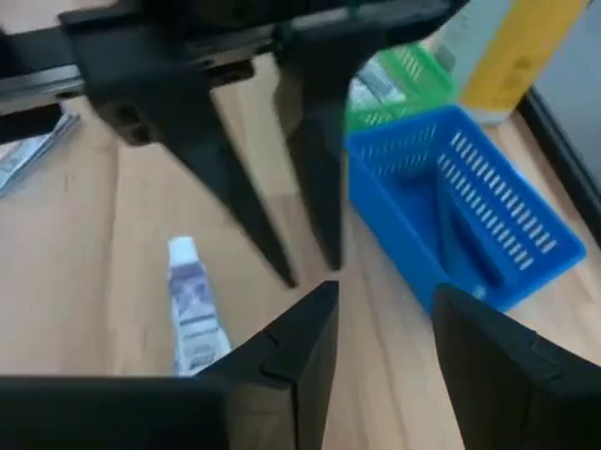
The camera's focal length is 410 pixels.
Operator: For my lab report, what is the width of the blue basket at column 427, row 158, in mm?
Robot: Something like 114 millimeters.
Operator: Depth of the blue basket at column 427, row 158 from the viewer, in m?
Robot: Close to 0.347 meters.
